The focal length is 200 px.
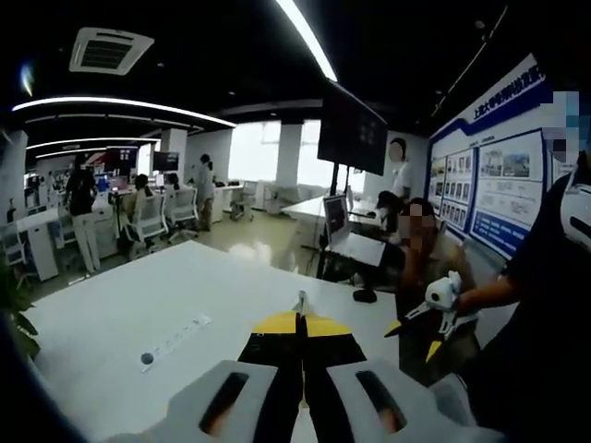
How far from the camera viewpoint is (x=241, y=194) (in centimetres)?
475.8

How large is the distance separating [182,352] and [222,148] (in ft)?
20.34

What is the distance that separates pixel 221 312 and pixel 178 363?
0.25 meters

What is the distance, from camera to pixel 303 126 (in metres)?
4.76

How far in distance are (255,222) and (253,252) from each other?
1.66 meters

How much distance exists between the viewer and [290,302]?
664 mm

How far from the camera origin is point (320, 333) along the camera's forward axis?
0.257 feet

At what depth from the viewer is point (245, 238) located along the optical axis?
3456 mm

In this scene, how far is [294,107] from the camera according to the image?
3727 mm

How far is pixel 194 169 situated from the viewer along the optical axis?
19.538 ft

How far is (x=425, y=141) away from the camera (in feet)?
12.04

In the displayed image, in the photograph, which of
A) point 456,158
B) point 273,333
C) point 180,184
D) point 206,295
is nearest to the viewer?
point 273,333

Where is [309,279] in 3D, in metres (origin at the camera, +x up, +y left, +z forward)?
(-0.252, -0.045, 0.834)

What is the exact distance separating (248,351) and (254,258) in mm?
2770

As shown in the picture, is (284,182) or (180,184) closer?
(180,184)

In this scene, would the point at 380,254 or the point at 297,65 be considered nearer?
the point at 380,254

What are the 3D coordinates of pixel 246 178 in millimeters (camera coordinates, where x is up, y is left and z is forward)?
(1256, 1557, 5468)

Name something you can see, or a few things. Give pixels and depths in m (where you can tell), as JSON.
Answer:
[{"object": "flat strip", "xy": [175, 341], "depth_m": 0.382}, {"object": "table", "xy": [138, 305]}, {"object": "monitor", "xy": [335, 217], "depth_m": 0.979}]
